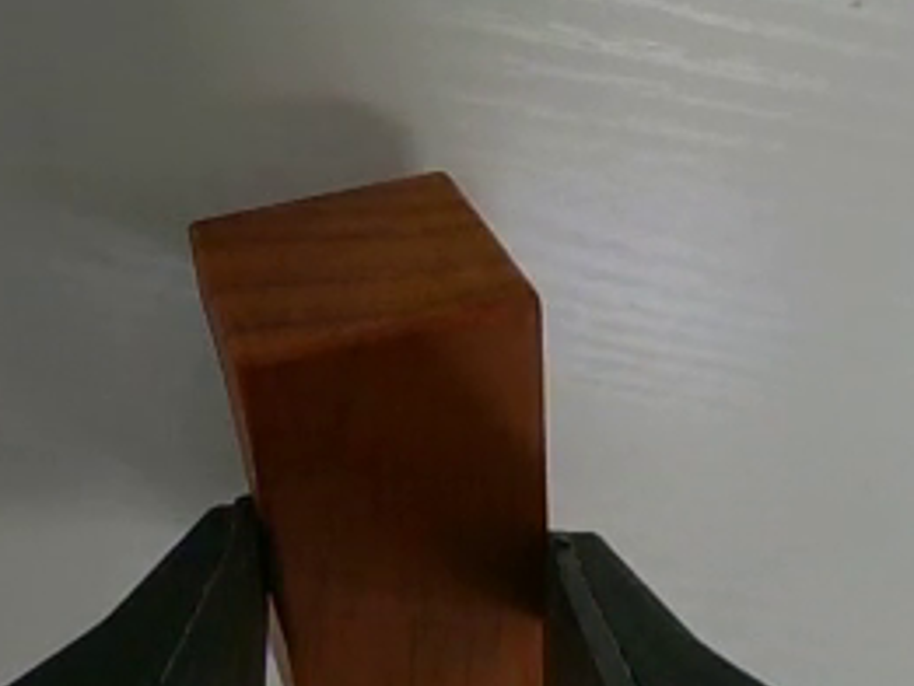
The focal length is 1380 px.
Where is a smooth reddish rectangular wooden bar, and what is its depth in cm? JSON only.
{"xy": [376, 323], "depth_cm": 12.8}
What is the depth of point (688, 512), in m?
0.196
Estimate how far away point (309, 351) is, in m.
0.126
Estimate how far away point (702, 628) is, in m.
0.210
